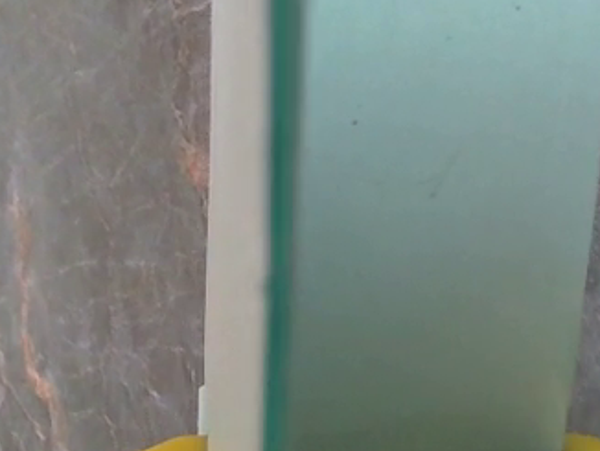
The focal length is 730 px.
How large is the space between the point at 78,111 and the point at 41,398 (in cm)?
11.6

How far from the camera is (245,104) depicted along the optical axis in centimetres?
6.7

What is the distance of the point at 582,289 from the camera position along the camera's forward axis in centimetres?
7.6

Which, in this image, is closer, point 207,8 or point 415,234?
point 415,234

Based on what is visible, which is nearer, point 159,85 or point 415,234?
point 415,234

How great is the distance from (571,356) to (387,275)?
2.4 centimetres

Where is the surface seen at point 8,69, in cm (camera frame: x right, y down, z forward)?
(-13.1, -7.1, 33.8)

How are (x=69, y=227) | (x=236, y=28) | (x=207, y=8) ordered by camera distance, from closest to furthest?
(x=236, y=28), (x=207, y=8), (x=69, y=227)

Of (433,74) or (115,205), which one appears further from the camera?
(115,205)

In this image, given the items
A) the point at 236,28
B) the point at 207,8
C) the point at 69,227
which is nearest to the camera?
the point at 236,28

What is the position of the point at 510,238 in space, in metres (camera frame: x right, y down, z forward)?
(0.022, 0.001, 0.072)

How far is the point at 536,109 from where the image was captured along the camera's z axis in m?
0.071

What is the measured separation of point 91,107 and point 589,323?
21.3 centimetres

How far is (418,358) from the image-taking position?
0.071m

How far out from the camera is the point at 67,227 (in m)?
0.301

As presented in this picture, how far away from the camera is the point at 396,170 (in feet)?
0.225

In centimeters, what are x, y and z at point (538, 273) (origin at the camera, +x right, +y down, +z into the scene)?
(2.5, 0.5, 7.4)

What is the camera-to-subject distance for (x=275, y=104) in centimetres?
6.6

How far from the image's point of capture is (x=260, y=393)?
2.72 inches

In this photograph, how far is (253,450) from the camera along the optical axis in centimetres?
7.0

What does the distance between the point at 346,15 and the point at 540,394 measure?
44 mm

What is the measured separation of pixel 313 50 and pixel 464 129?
0.017 metres
